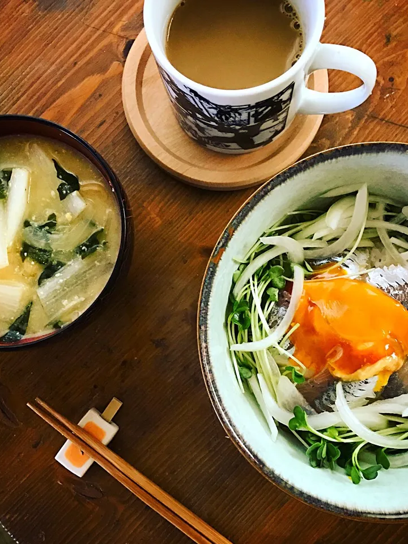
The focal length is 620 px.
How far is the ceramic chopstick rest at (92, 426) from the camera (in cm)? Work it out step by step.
Opposite edges: (119, 400), (64, 468)
Physical size ≈ 4.9 cm
Size in pixels = √((119 − 64)² + (468 − 400)²) = 87 px
Depth = focal length × physical size ÷ size in pixels = 620 × 4.9 ÷ 87 = 34.9 cm
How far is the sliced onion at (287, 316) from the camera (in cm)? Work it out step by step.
Opposite edges: (300, 266), (234, 351)
Physical size ≈ 5.4 cm
Size in pixels = √((300 − 234)² + (351 − 266)²) = 108 px
Depth = focal length × physical size ÷ size in pixels = 620 × 5.4 ÷ 108 = 31.0 cm
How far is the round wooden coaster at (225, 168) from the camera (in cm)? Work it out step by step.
Opposite edges: (125, 59), (308, 148)
Physical size ≈ 11.6 cm
Size in pixels = √((308 − 125)² + (148 − 59)²) = 203 px
Depth = focal length × physical size ÷ size in pixels = 620 × 11.6 ÷ 203 = 35.4 cm
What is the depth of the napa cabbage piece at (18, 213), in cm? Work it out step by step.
Opposite edges: (17, 168), (9, 247)
Physical size ≈ 4.2 cm
Size in pixels = √((17 − 9)² + (247 − 168)²) = 79 px
Depth = focal length × physical size ÷ size in pixels = 620 × 4.2 ÷ 79 = 33.0 cm
